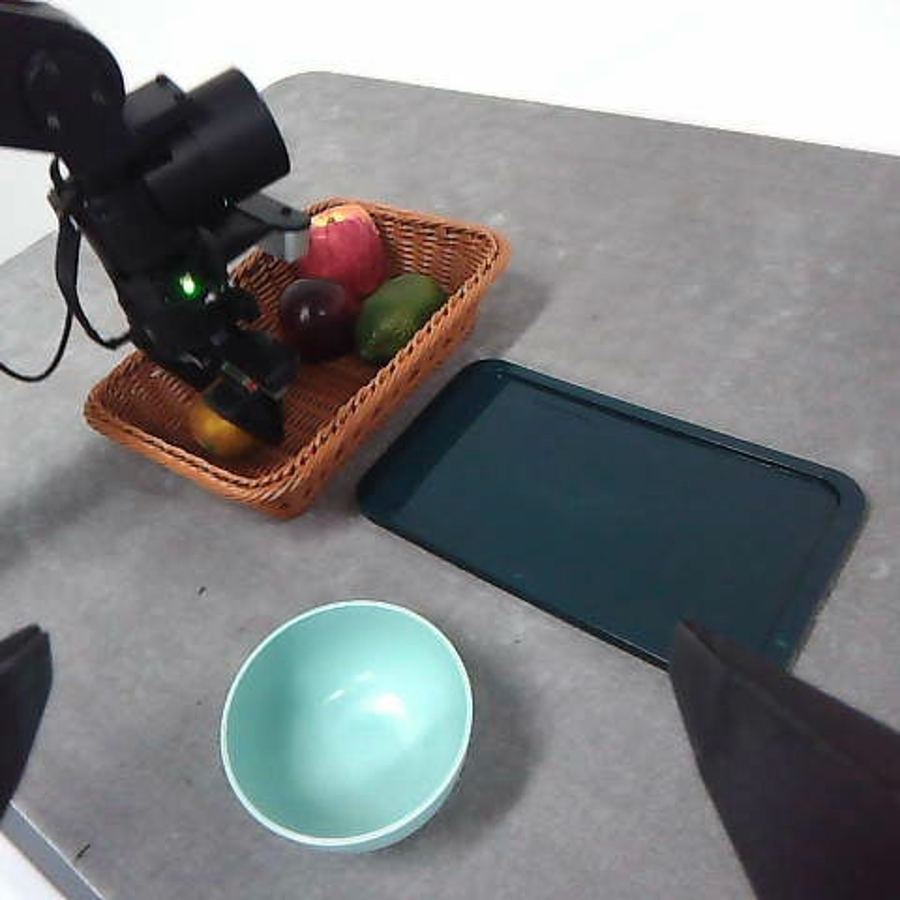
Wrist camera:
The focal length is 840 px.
Who's closer to the camera, the tray or the desk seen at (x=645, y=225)? -> tray
Work out how long the tray is. (Unit: centimetres) -> 27.0
